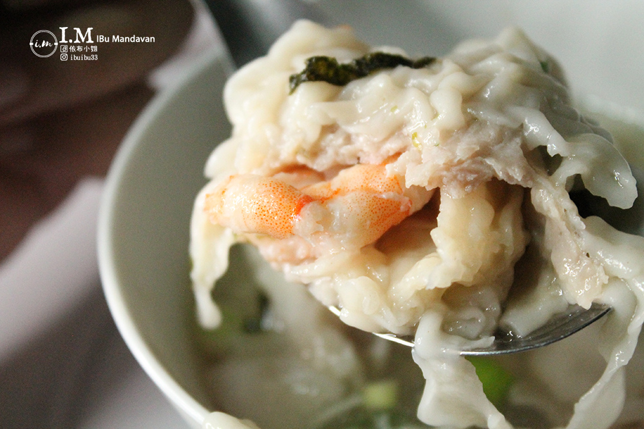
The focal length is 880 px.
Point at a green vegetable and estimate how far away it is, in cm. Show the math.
Location: (351, 67)
Opposite edges: (288, 79), (435, 58)
Size in pixels = √((435 − 288)² + (79 − 58)²) = 148 px
Actual size ≈ 2.7 cm
Depth = focal length × actual size ÷ size in pixels = 880 × 2.7 ÷ 148 = 16.1 cm
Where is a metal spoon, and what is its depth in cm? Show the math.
Location: (529, 341)
Opposite edges: (332, 312), (610, 308)
Size in pixels = √((610 − 332)² + (312 − 308)²) = 278 px
Actual size ≈ 4.6 cm
Depth = focal length × actual size ÷ size in pixels = 880 × 4.6 ÷ 278 = 14.6 cm
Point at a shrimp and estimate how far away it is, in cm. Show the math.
Location: (315, 204)
Opposite edges: (205, 206), (429, 199)
Size in pixels = √((429 − 205)² + (206 − 199)²) = 224 px
Actual size ≈ 3.7 cm
Depth = focal length × actual size ÷ size in pixels = 880 × 3.7 ÷ 224 = 14.5 cm
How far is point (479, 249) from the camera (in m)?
0.143
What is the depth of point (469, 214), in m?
0.144
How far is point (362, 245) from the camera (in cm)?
14.8
